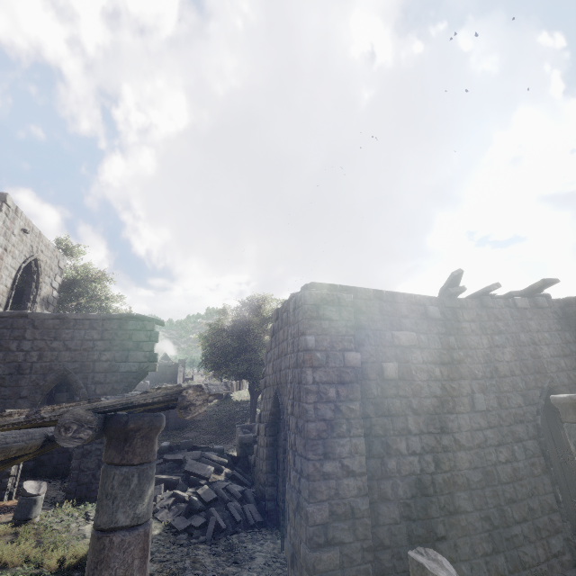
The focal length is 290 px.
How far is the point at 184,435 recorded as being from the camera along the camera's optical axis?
2180 cm

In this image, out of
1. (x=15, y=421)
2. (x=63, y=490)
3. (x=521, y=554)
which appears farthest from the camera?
(x=63, y=490)

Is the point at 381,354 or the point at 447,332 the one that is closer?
the point at 381,354

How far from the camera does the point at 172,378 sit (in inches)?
2016

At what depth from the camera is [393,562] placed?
590 centimetres

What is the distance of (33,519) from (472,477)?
11400 millimetres

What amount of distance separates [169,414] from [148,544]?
23.9 metres

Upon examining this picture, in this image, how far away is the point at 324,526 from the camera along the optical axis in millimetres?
5469

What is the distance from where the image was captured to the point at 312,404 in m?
6.11

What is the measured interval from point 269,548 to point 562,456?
9117 millimetres

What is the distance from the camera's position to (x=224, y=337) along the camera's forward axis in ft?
63.1

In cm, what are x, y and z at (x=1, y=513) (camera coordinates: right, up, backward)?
(-809, -637, -813)

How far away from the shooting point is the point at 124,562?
8.33 ft

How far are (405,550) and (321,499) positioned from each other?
7.56 ft

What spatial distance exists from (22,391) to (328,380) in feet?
36.8

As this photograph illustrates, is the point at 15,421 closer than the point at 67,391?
Yes

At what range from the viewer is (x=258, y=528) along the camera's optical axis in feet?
28.9

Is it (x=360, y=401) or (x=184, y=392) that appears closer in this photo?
(x=184, y=392)

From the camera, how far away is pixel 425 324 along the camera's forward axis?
8211 millimetres

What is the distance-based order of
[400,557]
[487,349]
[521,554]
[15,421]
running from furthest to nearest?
[487,349]
[521,554]
[400,557]
[15,421]

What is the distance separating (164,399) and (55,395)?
1405 centimetres

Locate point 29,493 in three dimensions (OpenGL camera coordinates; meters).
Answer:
(-6.96, -5.53, -7.74)

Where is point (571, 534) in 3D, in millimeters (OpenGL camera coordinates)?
(7110, -6183, -7234)
